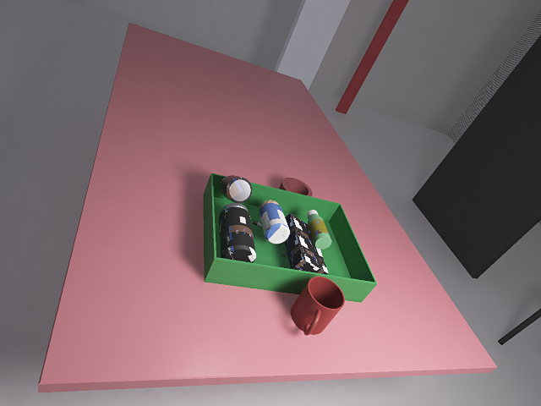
What's the z-distance of the jar at (236, 189) from the camera? Roughly is fine.
88 cm
What distance separates the box at (303, 248) from the camera? Roughly is fine.
87 cm
50 cm: is pixel (312, 233) farther than that from the camera? Answer yes or no.
yes
Can you tell me whether pixel (75, 143) or pixel (297, 221) is closer to the camera?
pixel (297, 221)
Estimate the camera's range to the bottle at (318, 230). Roughly is fine.
93 cm
What's the camera's distance to pixel (24, 279)? Roughly is fine.
126 cm
